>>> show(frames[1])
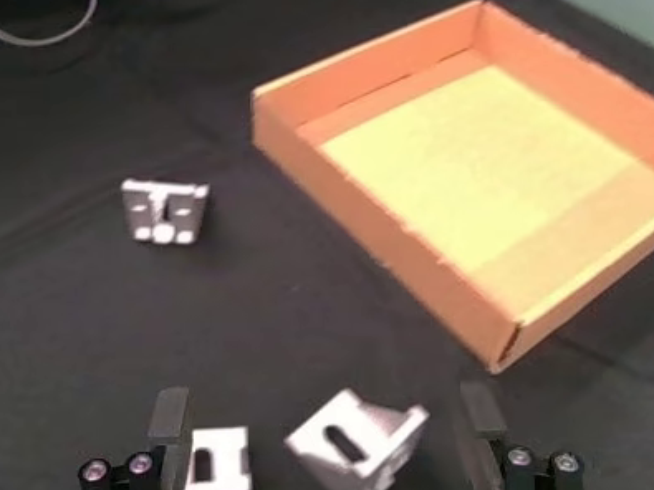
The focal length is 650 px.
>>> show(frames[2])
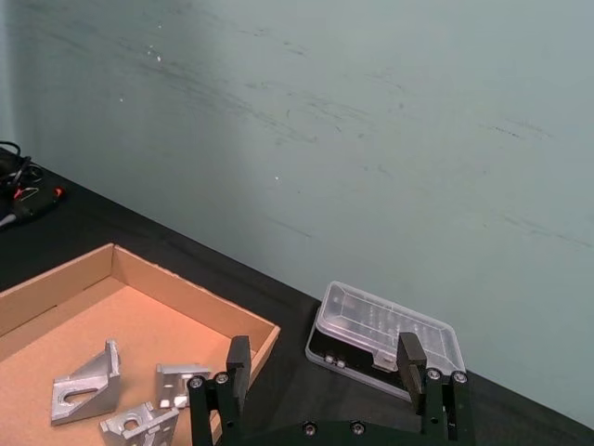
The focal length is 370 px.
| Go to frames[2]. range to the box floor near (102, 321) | 13.3 inches |
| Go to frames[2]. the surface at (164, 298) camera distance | 14.9 inches |
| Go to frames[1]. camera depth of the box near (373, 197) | 12.9 inches |
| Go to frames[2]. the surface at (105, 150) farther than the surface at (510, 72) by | 12.4 inches |
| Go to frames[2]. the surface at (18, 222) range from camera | 16.6 inches |
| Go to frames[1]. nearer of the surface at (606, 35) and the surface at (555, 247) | the surface at (555, 247) |
